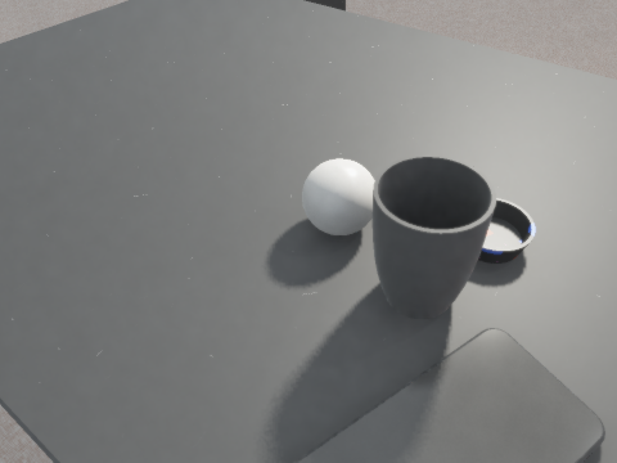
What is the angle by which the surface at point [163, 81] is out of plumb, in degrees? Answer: 90
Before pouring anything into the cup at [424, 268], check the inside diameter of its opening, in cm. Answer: 5.8
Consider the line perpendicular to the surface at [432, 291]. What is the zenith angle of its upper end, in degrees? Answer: 84
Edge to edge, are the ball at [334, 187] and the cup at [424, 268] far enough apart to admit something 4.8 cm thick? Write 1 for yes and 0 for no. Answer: 0
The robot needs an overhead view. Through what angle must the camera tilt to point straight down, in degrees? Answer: 46
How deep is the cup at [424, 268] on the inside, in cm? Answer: 8.0
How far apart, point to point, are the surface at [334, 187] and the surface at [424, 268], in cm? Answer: 9.1
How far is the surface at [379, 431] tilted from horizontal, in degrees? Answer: 0
